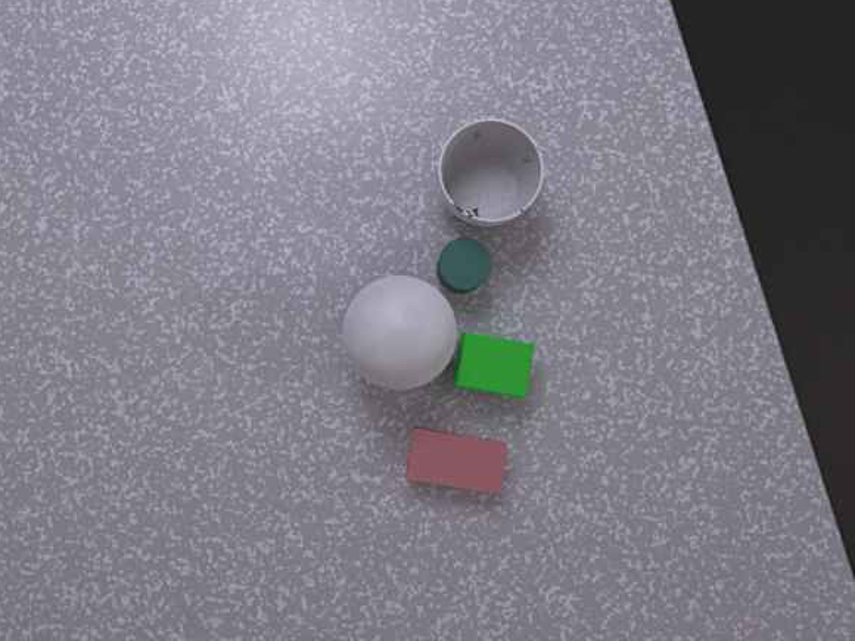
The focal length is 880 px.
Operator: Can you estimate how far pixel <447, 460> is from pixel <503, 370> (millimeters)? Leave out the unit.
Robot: 63
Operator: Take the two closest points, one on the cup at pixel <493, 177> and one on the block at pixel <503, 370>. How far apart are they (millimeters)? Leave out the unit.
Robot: 64
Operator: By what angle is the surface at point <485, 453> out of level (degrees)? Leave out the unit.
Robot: 0
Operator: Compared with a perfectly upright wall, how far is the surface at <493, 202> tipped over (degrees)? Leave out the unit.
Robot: 90
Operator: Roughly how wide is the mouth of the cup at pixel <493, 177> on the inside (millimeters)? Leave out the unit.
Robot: 58
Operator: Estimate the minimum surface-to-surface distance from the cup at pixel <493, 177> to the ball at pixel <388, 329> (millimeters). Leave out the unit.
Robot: 44
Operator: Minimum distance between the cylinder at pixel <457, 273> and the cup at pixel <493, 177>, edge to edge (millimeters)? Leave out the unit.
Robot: 9
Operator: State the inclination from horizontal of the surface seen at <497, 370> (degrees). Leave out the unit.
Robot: 0
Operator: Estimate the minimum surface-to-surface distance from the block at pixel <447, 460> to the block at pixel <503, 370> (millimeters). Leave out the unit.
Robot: 28
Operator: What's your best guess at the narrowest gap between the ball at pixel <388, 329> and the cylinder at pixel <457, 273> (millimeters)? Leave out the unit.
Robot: 8
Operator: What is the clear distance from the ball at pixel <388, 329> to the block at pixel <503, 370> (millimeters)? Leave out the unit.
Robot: 6
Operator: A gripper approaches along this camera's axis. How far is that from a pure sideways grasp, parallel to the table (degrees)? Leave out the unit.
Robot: 85
